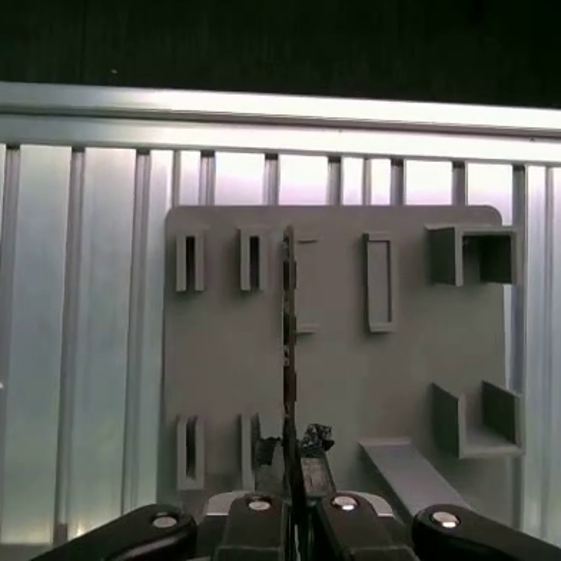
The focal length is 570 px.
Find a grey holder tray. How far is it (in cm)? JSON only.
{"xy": [399, 282], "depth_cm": 34.5}
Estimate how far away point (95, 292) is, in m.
0.341
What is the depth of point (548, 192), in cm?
36.0
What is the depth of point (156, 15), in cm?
115.3
